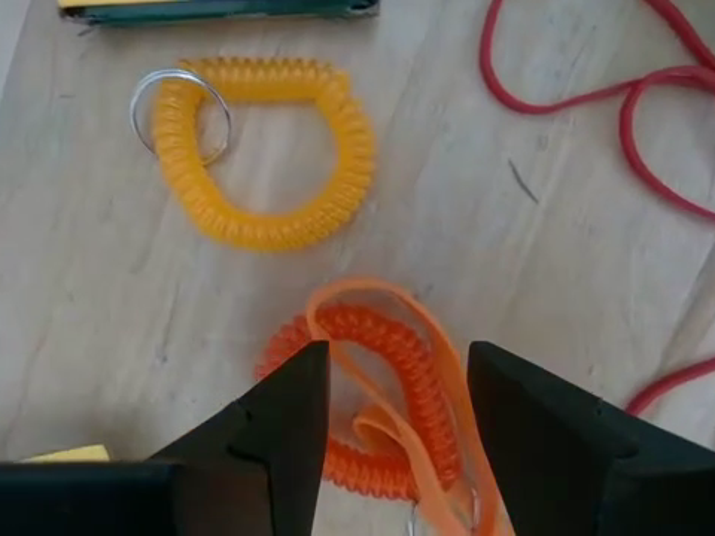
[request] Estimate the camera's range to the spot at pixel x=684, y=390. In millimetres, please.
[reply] ~132 mm
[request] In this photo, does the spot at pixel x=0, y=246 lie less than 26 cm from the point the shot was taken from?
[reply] Yes
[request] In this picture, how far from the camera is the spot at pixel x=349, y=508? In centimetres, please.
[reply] ~13.1 cm
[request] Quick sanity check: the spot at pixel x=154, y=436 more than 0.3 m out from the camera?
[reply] No
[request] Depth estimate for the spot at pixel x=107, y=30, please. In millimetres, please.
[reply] ~118 mm
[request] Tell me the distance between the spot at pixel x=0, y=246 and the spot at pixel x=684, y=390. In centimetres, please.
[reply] ~18.7 cm
